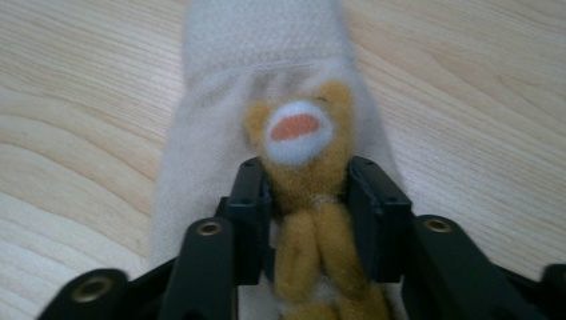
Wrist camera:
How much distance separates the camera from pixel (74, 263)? 11.1 centimetres
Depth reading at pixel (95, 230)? 11.5 centimetres
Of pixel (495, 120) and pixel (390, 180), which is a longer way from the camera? Pixel (495, 120)
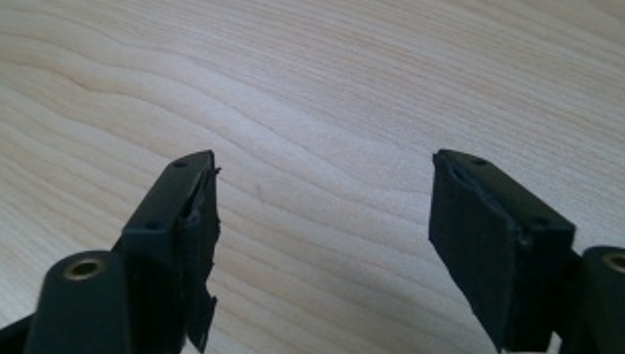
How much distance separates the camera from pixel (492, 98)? 17.0 centimetres
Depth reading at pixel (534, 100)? 16.8 centimetres
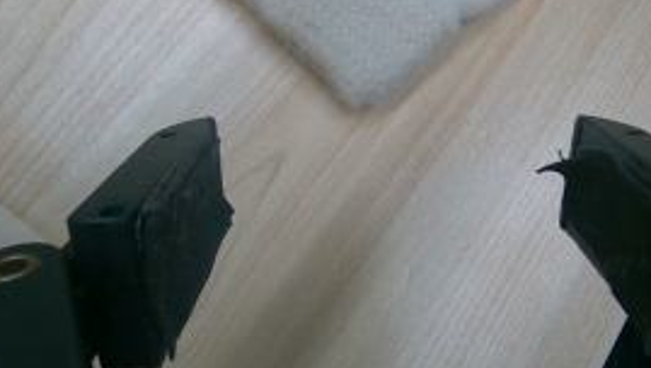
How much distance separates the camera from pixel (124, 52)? 17.6 centimetres
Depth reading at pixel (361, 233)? 17.0 centimetres
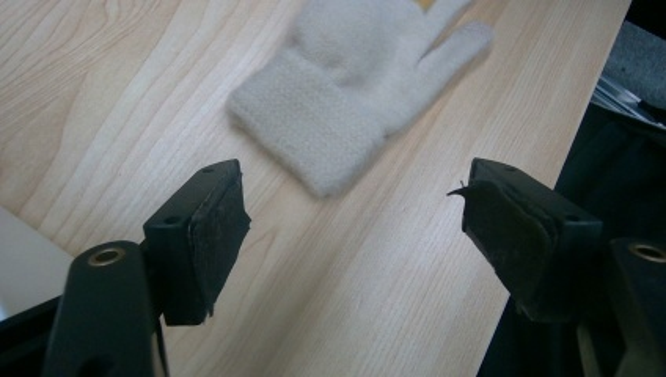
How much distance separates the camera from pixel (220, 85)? 19.4 centimetres
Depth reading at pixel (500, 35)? 23.6 centimetres
